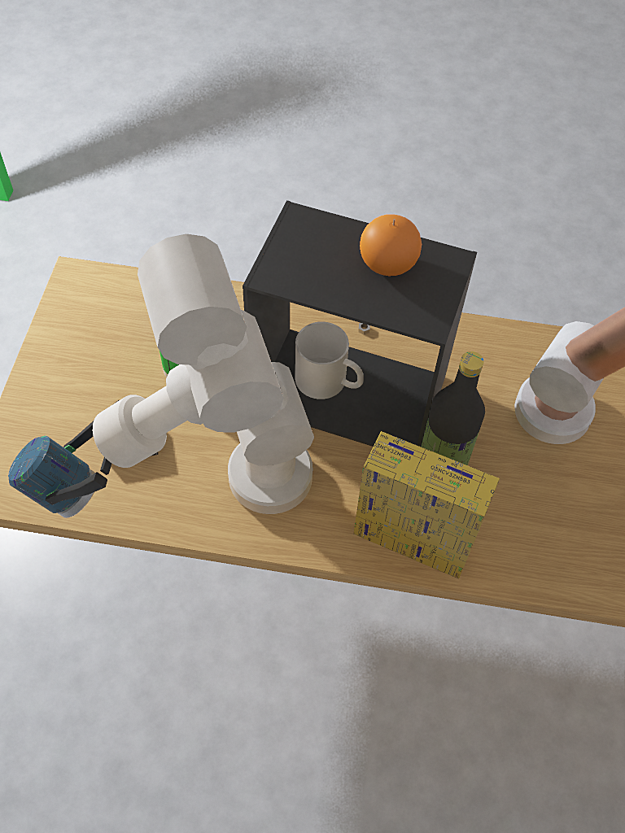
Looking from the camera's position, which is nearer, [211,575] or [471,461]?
[471,461]

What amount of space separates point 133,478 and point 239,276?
122.5 cm

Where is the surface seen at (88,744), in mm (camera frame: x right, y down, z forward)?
(-459, 673, 1872)

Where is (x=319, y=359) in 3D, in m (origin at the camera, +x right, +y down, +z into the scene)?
(0.012, -0.096, 1.552)

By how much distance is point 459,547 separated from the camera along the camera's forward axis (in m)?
1.276

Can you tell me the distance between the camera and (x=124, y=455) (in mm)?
1147

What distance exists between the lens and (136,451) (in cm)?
114.0

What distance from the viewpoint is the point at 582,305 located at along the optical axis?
99.45 inches

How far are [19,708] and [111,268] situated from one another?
94.5 cm

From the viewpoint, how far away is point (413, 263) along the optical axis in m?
1.230

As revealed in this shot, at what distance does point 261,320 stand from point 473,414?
1.152ft

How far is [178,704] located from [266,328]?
3.010 ft

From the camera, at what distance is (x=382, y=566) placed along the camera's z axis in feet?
4.475

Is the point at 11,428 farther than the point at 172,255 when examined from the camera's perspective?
Yes

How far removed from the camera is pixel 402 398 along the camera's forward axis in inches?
59.80

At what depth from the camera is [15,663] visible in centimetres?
195.8
